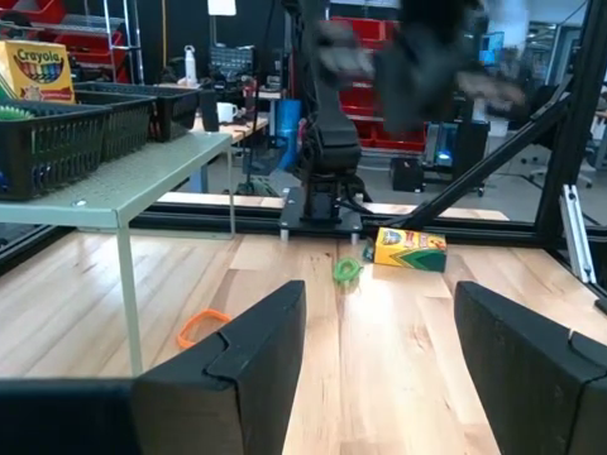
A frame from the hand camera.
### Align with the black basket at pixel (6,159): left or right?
Hmm, left.

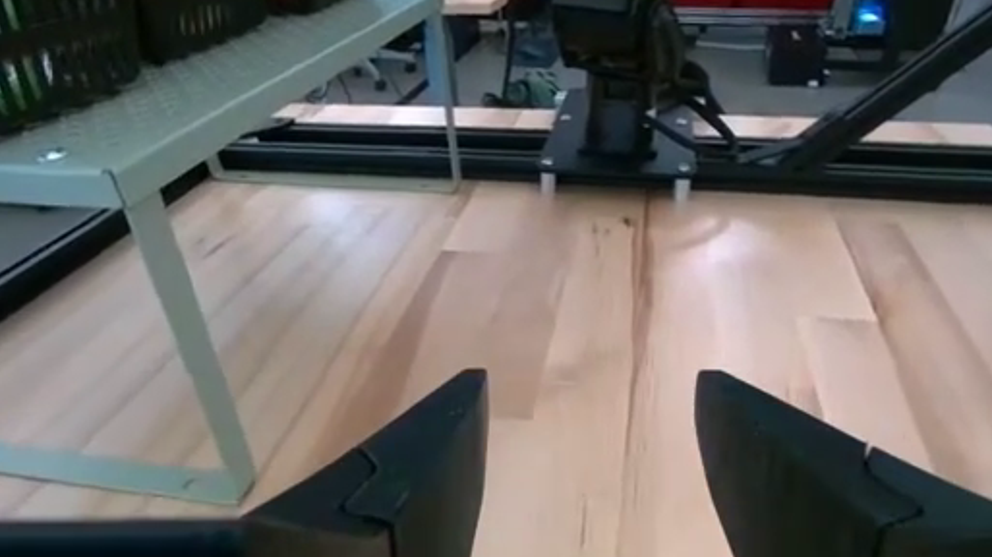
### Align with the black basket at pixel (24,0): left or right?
Hmm, left.

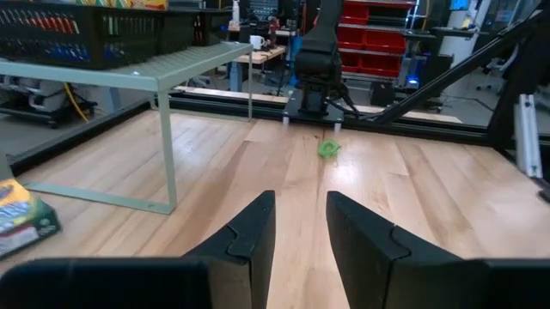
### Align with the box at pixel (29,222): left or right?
Hmm, left.

